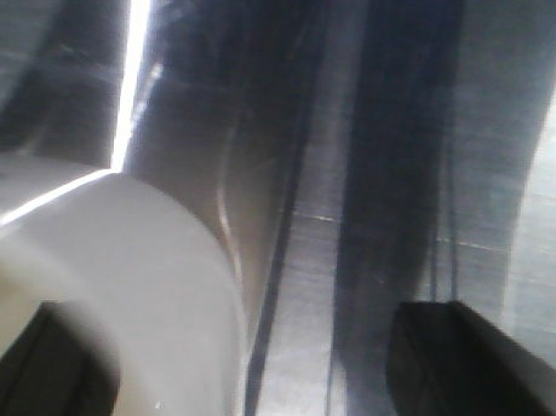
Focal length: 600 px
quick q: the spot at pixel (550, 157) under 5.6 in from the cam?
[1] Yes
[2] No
[2] No
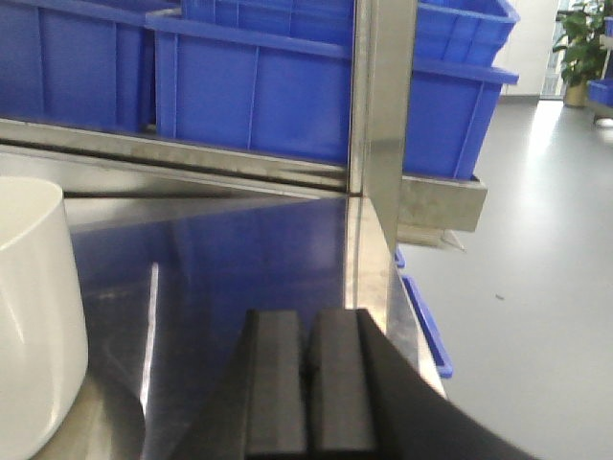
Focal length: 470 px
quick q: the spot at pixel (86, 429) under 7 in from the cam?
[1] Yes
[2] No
[2] No
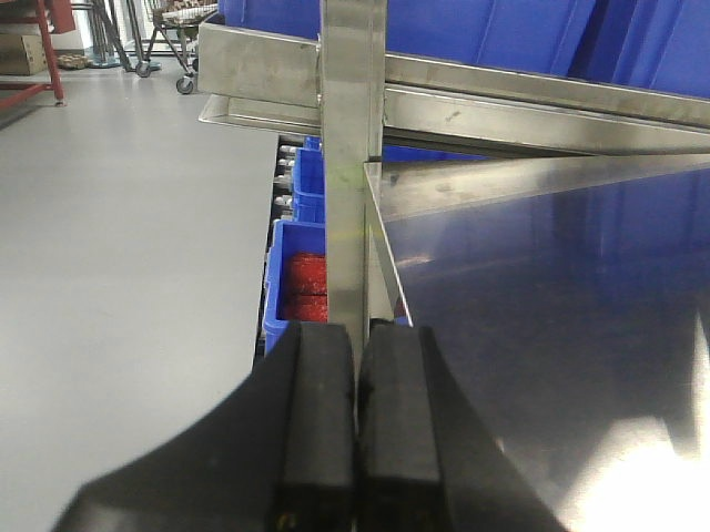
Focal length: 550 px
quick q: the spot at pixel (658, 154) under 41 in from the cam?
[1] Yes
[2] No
[1] Yes
